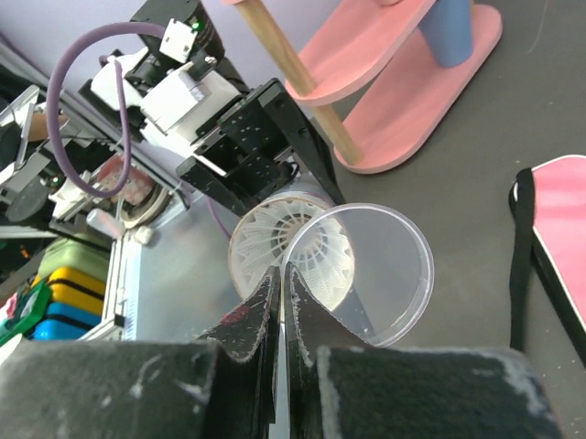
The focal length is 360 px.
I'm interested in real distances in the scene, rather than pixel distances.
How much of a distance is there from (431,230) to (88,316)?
206.3cm

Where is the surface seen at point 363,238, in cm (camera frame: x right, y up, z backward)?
(3.6, -0.8, -18.3)

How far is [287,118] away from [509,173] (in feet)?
1.182

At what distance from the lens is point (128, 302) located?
2.723 feet

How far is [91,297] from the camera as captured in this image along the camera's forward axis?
2.072 metres

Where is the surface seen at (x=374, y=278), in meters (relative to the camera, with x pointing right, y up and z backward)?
(0.042, -0.029, -0.183)

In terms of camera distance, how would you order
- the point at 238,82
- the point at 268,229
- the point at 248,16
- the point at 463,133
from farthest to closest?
the point at 463,133, the point at 248,16, the point at 238,82, the point at 268,229

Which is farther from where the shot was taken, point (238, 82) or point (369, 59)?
point (369, 59)

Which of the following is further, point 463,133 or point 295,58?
point 463,133

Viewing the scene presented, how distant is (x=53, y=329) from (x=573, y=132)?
84.35 inches

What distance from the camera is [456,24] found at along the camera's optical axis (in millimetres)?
552

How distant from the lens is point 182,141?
0.988ft

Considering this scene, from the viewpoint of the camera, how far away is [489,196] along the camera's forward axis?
1.585 feet

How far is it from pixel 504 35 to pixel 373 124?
0.905ft

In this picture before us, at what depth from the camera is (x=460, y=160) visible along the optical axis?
0.539 metres

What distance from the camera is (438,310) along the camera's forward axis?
0.446m

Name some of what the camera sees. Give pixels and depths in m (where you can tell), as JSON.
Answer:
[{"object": "clear round lid", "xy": [377, 274]}, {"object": "white shuttlecock", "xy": [265, 233], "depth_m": 0.198}]

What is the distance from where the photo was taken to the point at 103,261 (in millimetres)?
2249
